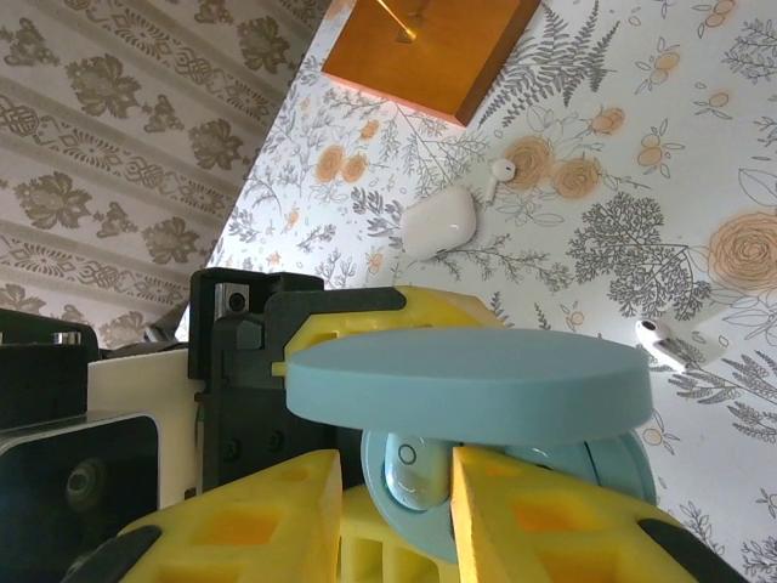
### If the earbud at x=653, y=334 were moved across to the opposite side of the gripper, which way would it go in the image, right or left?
left

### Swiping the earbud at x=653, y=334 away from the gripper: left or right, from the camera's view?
right

